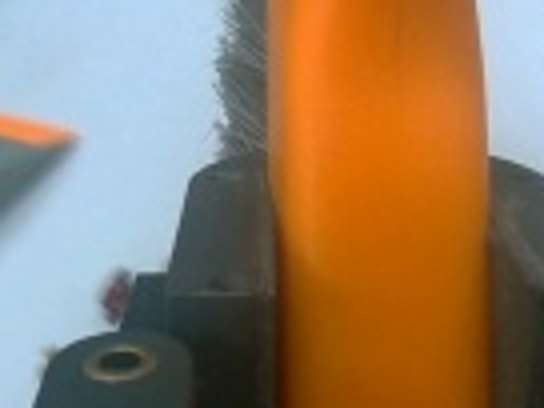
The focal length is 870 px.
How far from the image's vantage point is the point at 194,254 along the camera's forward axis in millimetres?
84

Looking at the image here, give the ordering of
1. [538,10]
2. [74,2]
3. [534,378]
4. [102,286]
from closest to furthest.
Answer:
[534,378], [102,286], [538,10], [74,2]

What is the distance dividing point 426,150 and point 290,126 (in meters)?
0.013

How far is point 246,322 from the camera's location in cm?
7.6

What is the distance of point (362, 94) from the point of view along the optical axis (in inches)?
3.21

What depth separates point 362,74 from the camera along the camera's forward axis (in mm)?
81

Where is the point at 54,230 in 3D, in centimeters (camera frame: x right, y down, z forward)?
(-8.9, 1.1, 36.0)

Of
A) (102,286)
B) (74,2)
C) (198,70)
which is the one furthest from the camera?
(74,2)

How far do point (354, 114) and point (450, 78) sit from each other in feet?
0.034

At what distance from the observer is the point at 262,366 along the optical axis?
7.7 centimetres

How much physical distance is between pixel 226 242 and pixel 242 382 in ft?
0.050

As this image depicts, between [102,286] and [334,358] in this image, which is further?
[102,286]

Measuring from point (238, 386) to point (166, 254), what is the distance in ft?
0.855

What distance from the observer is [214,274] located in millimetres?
80

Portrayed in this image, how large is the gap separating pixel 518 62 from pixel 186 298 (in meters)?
0.288

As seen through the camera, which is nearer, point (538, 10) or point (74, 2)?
point (538, 10)

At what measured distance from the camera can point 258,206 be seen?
94mm

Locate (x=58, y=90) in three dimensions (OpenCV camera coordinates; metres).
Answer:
(-0.105, -0.056, 0.435)

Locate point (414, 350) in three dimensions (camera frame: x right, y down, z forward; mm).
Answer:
(14, 14, 83)

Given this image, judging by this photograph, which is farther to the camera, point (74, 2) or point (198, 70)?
point (74, 2)

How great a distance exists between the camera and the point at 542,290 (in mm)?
75

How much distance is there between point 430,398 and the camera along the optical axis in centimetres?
8.3
